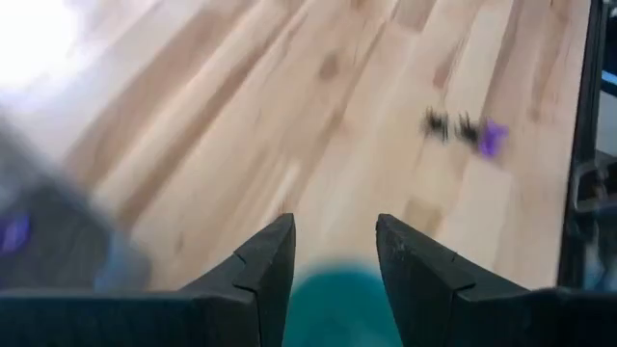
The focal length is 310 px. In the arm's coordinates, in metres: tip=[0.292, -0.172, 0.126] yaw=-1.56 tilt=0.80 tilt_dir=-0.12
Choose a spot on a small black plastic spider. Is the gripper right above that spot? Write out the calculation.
Small black plastic spider: pixel (436, 120)
Spot straight below the gripper: (299, 280)
Error right in the picture ≈ 0.133 m
Error up in the picture ≈ 0.154 m
Picture right, in the arm's axes = (cos(yaw), sin(yaw)) = (cos(-1.56), sin(-1.56)) = (0.011, -1.000)
Picture up, in the arm's axes = (-sin(yaw), cos(yaw)) = (1.000, 0.011)
Move = error right * picture right + error up * picture up = 0.133 * (0.011, -1.000) + 0.154 * (1.000, 0.011) = (0.155, -0.131) m
Goal = tip + move = (0.292, -0.172) + (0.155, -0.131) = (0.447, -0.303) m
Distance to move = sqrt(0.155^2 + (-0.131)^2) = 0.203 m
Lined up (within 0.02 m)? 0.203 >= 0.02, so no
